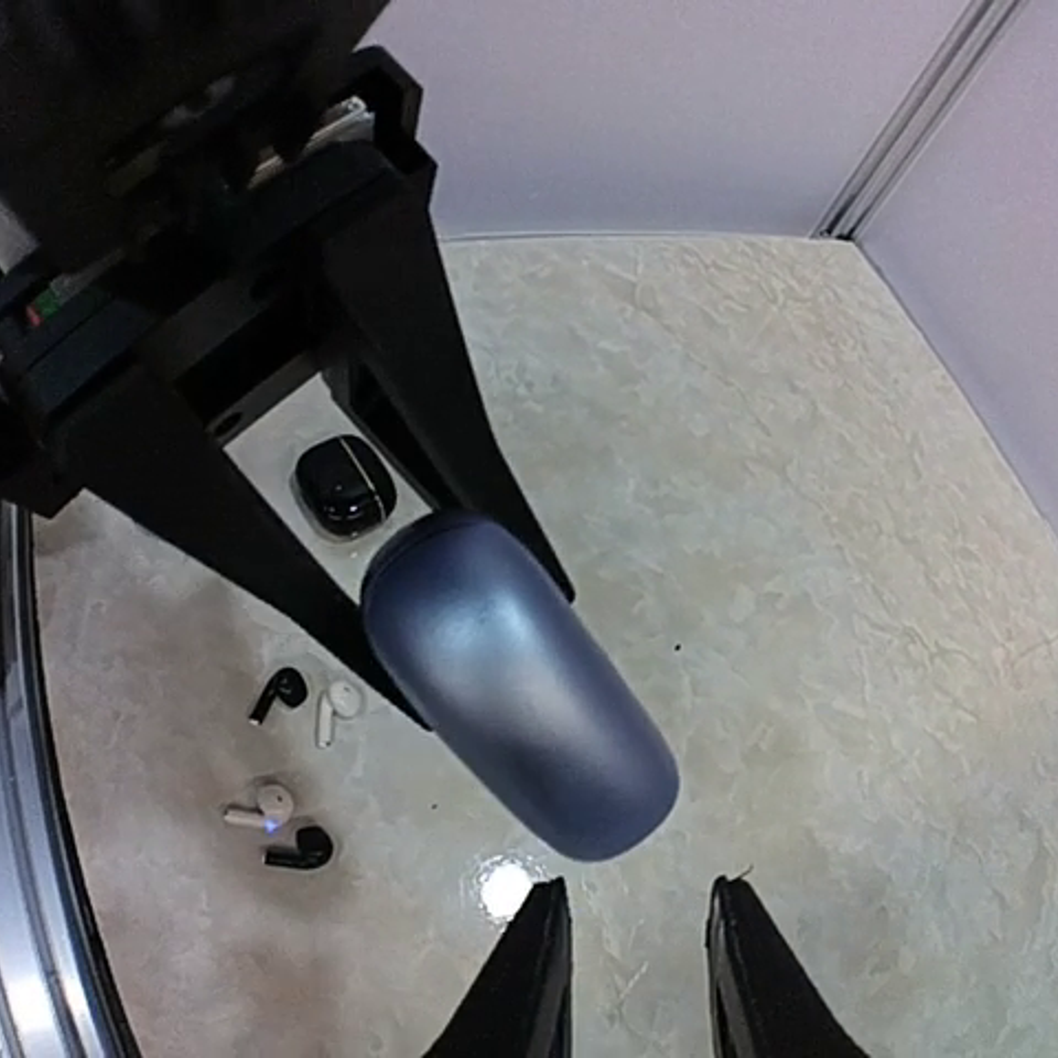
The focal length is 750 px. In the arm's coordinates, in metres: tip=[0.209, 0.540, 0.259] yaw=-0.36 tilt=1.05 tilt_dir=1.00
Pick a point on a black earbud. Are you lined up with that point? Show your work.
Black earbud: at (314, 849)
Going straight down, the gripper lands at: (448, 940)
Offset right in the picture ≈ -0.060 m
Offset up in the picture ≈ 0.033 m
Picture right, in the arm's axes = (cos(yaw), sin(yaw)) = (cos(-0.36), sin(-0.36)) = (0.936, -0.352)
Picture up, in the arm's axes = (-sin(yaw), cos(yaw)) = (0.352, 0.936)
Move = offset right × picture right + offset up × picture up = -0.060 × (0.936, -0.352) + 0.033 × (0.352, 0.936) = (-0.045, 0.052) m
Goal = tip + move = (0.209, 0.540) + (-0.045, 0.052) = (0.164, 0.592) m
Length of the move = √((-0.045)² + 0.052²) = 0.069 m
Lined up (within 0.02 m)? 0.069 ≥ 0.02, so no
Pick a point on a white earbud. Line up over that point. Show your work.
White earbud: at (340, 704)
Going straight down, the gripper lands at: (448, 940)
Offset right in the picture ≈ -0.057 m
Offset up in the picture ≈ 0.101 m
Picture right, in the arm's axes = (cos(yaw), sin(yaw)) = (cos(-0.36), sin(-0.36)) = (0.936, -0.352)
Picture up, in the arm's axes = (-sin(yaw), cos(yaw)) = (0.352, 0.936)
Move = offset right × picture right + offset up × picture up = -0.057 × (0.936, -0.352) + 0.101 × (0.352, 0.936) = (-0.018, 0.115) m
Goal = tip + move = (0.209, 0.540) + (-0.018, 0.115) = (0.191, 0.655) m
Length of the move = √((-0.018)² + 0.115²) = 0.116 m
Lined up before moving (within 0.02 m)? 0.116 ≥ 0.02, so no
